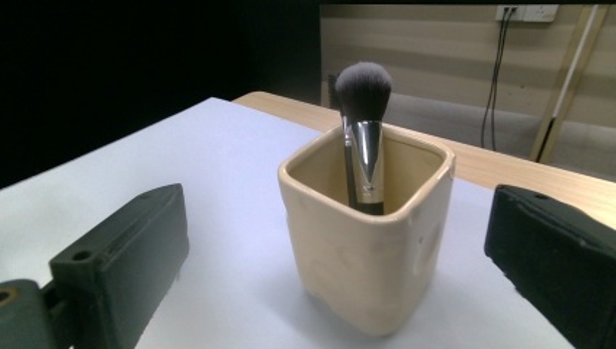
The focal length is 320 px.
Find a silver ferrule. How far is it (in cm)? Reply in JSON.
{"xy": [366, 130], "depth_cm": 19.4}
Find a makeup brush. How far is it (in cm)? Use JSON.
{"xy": [365, 80], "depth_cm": 18.8}
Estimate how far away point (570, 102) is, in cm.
113.1
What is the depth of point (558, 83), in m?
1.121
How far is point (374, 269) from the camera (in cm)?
15.8
